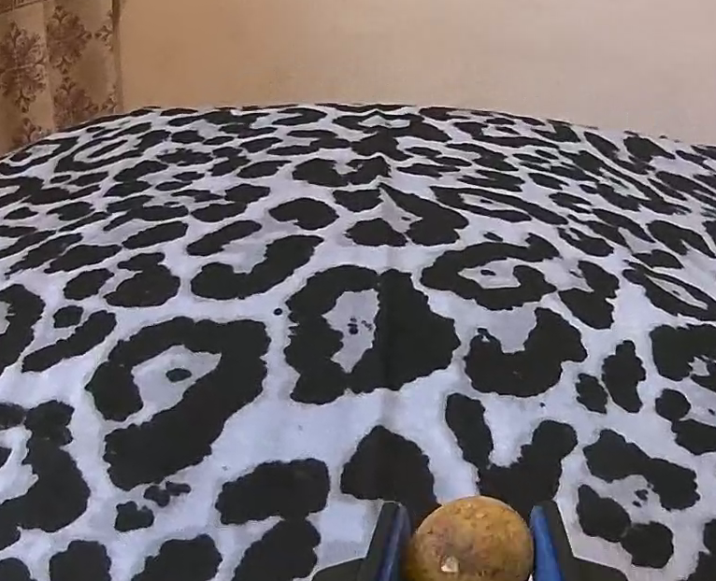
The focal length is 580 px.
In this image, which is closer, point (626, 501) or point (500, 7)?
point (626, 501)

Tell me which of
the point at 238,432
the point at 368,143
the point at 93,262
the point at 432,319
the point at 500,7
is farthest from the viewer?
the point at 500,7

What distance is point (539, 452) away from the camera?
0.180m

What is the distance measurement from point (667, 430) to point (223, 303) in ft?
0.601

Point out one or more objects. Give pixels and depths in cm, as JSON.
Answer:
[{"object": "leopard-print cover", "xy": [251, 336], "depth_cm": 22.3}, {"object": "round brownish-yellow fruit", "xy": [468, 558], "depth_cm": 10.0}]

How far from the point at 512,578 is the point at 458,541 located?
0.045 feet

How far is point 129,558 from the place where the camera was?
0.146 metres

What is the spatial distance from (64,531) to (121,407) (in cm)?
5.2

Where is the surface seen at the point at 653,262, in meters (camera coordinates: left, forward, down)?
(-0.155, 0.278, -0.019)

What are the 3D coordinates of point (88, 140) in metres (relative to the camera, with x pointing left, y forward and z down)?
(0.218, 0.415, -0.124)

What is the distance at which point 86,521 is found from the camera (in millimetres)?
156

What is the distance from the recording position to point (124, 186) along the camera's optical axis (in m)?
0.353

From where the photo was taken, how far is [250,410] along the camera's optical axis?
19.4cm

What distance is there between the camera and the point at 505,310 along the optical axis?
23.7 cm

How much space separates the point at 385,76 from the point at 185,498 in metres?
1.067

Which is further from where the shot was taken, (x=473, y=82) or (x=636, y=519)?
(x=473, y=82)

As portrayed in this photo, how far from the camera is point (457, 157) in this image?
0.387 meters

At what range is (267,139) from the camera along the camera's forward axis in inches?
15.59
